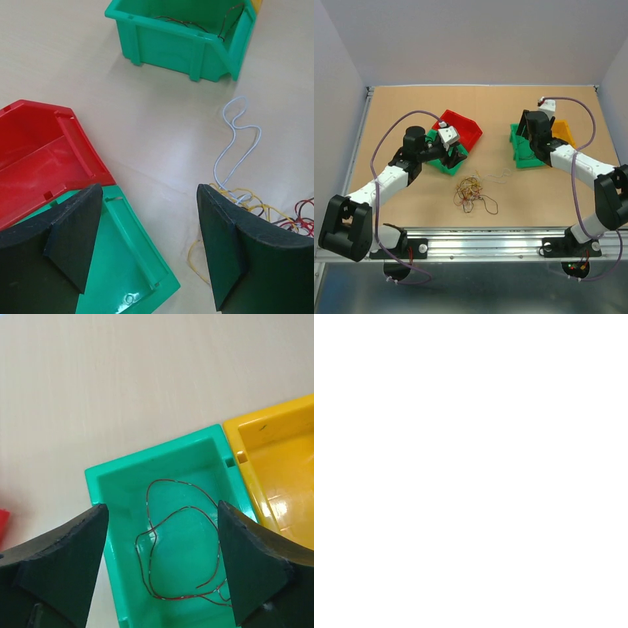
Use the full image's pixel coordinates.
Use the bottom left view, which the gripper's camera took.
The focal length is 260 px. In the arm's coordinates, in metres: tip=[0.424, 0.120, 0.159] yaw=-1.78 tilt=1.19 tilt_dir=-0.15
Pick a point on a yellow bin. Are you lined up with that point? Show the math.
Yellow bin: pixel (303, 473)
Spot straight below the gripper: (185, 531)
Error right in the picture ≈ 0.123 m
Error up in the picture ≈ 0.056 m
Picture right, in the arm's axes = (cos(yaw), sin(yaw)) = (cos(-1.78), sin(-1.78)) = (-0.208, -0.978)
Picture up, in the arm's axes = (-sin(yaw), cos(yaw)) = (0.978, -0.208)
Move = error right * picture right + error up * picture up = 0.123 * (-0.208, -0.978) + 0.056 * (0.978, -0.208) = (0.029, -0.132) m
Goal = tip + move = (0.424, 0.120) + (0.029, -0.132) = (0.453, -0.012) m
Length of the move = sqrt(0.029^2 + (-0.132)^2) = 0.135 m
Lined up (within 0.02 m)? 0.135 >= 0.02, so no
